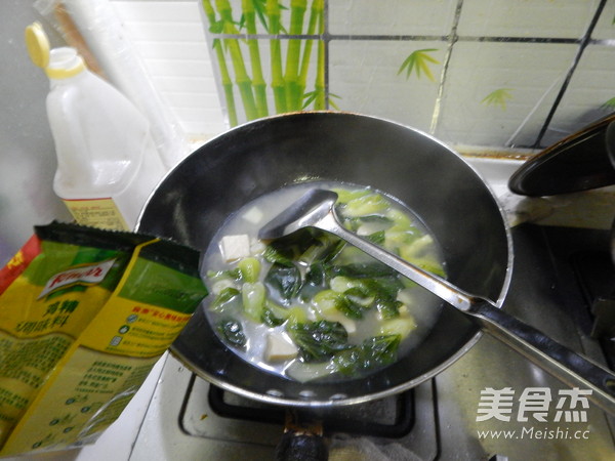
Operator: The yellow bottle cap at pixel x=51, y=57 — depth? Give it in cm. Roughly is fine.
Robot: 52 centimeters
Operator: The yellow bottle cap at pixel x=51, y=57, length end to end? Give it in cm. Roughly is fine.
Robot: 6 centimeters
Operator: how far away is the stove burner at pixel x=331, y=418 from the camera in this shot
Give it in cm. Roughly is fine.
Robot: 47 centimeters
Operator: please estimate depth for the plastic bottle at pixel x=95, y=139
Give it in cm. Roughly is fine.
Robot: 57 centimeters
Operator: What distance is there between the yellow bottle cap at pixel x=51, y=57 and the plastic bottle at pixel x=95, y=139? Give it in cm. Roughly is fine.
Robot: 8 centimeters
